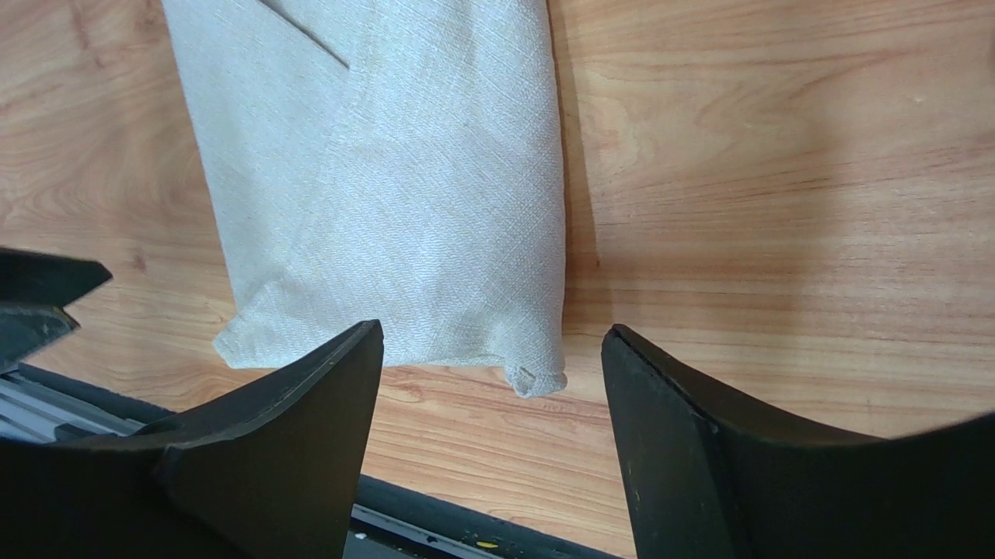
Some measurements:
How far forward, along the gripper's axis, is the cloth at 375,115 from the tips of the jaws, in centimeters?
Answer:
About 12.0 centimeters, forward only.
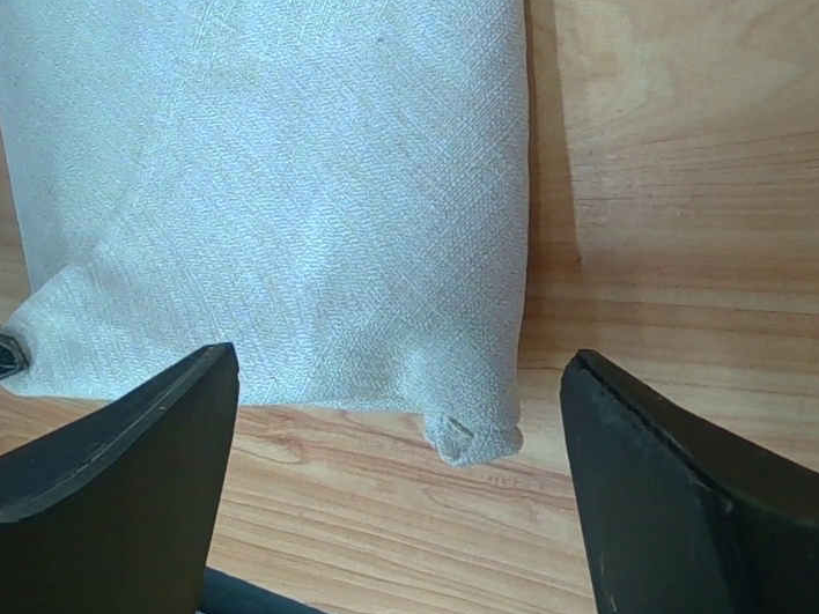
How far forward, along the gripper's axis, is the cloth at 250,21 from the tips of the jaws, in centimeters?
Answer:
About 11.7 centimeters, forward only.
